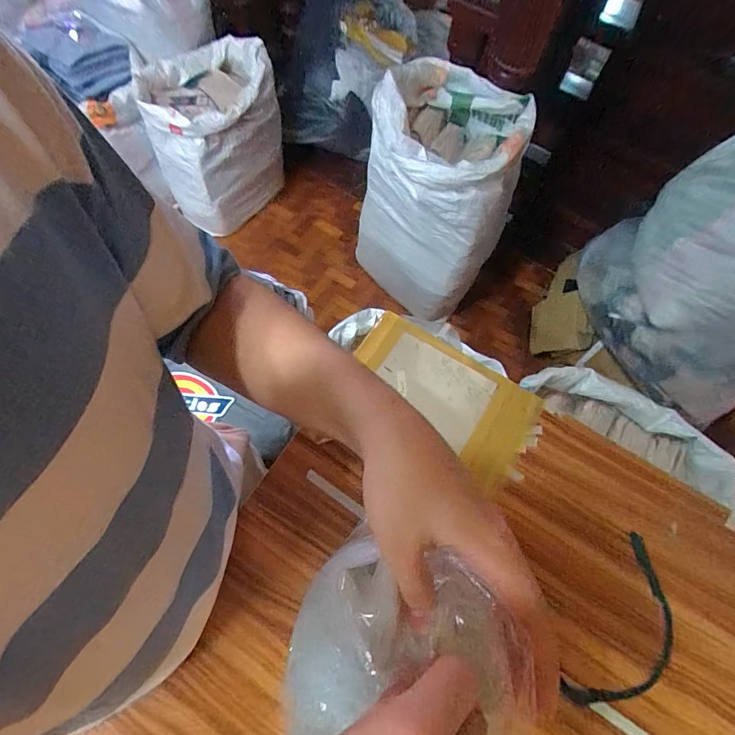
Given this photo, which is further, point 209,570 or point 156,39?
point 156,39

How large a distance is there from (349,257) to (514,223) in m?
0.949

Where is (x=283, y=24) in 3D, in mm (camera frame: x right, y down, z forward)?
(-313, -1271, 1497)

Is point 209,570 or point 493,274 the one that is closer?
point 209,570

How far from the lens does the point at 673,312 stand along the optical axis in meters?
1.028

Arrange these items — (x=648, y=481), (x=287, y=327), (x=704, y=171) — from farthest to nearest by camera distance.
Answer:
1. (x=704, y=171)
2. (x=648, y=481)
3. (x=287, y=327)

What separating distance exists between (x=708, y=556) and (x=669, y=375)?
0.715 m

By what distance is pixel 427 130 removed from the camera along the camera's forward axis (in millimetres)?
1196

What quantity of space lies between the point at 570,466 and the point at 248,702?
1.545ft

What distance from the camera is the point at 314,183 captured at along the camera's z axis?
1685mm

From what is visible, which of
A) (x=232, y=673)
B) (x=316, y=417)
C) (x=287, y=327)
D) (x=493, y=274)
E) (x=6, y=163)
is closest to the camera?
(x=6, y=163)

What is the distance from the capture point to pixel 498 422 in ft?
1.789

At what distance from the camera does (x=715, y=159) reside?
3.231ft

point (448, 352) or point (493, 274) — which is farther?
point (493, 274)

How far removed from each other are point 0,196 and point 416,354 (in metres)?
0.477

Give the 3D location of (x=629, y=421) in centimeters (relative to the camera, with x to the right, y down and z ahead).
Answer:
(56.1, 11.5, 86.4)

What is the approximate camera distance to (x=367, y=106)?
1.528m

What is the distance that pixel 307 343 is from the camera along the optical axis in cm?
30.1

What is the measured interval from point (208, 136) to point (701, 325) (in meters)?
1.431

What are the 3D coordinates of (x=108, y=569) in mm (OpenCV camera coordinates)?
(-182, 142, 284)

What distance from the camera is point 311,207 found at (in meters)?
1.699

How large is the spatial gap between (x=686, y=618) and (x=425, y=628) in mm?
434

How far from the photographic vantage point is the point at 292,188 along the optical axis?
167.3 cm
